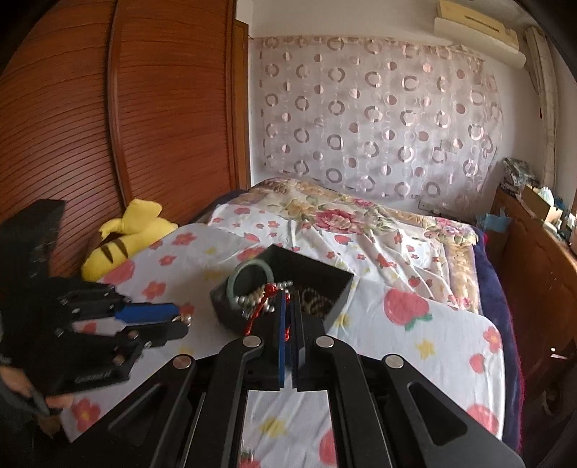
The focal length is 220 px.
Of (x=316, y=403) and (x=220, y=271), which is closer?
(x=316, y=403)

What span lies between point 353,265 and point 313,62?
1.834 metres

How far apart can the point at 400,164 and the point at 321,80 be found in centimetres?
102.7

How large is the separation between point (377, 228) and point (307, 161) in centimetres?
127.0

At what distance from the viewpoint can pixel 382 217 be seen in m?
1.113

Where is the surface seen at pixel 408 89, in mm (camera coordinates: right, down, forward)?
(986, -1251, 1290)

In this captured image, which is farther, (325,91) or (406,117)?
(325,91)

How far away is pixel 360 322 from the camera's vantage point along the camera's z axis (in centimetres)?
27.3

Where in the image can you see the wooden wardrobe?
(108, 126)

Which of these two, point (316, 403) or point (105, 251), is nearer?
point (316, 403)

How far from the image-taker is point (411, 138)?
150.7cm

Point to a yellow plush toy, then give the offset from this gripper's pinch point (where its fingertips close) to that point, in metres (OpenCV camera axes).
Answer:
(126, 241), offset (-0.527, -0.040, 0.459)

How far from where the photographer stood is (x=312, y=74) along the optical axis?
5.107ft

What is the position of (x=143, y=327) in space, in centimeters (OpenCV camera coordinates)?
(-10.8, 6.3, 13.1)

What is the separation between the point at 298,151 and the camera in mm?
2027

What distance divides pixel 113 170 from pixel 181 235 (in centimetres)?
55.3

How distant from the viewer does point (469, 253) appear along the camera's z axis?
2.643ft

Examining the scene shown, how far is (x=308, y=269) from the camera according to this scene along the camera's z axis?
0.303 meters
